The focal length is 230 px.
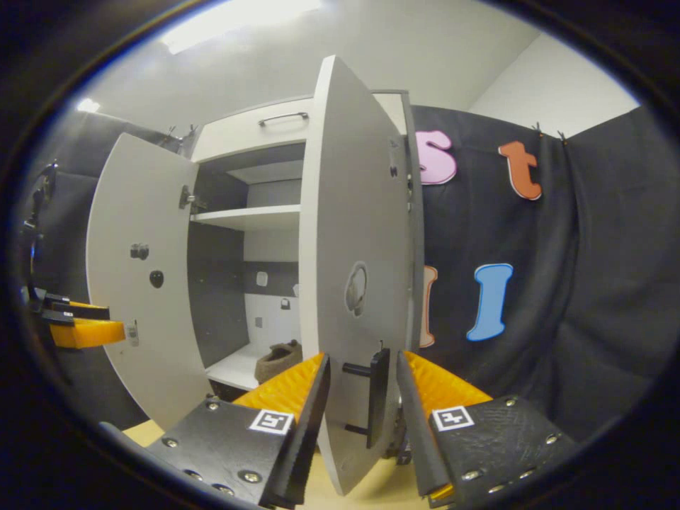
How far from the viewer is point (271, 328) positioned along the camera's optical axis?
27.39 inches

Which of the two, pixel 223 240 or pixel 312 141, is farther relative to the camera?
pixel 223 240

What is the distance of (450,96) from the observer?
4.461 feet

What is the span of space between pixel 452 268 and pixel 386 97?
22.42 inches

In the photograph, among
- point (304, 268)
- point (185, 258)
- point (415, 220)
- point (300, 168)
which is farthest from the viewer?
point (300, 168)

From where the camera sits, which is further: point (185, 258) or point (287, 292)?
point (287, 292)

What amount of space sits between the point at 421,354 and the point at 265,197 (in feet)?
2.612

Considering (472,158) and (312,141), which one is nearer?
(312,141)

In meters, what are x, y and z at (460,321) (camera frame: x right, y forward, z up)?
(0.395, 0.648, -0.251)

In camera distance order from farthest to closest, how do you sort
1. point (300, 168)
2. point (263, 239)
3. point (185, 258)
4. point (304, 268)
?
point (263, 239)
point (300, 168)
point (185, 258)
point (304, 268)

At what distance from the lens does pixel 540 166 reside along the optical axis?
1.759 ft

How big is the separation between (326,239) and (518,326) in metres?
0.834

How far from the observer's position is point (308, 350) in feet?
0.449

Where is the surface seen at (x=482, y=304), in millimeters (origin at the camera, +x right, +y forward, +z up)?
(460, 625, -182)

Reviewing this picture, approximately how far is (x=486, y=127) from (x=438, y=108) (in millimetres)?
207

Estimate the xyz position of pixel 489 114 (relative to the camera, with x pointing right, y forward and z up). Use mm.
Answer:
(1123, 1180, 1273)

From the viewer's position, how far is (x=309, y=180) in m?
0.143

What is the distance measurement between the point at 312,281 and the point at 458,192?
0.667m

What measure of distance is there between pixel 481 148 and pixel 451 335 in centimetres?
74.5

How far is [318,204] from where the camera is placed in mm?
141

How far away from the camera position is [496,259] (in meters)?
0.602

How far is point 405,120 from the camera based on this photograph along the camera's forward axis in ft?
1.214

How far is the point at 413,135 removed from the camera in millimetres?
369
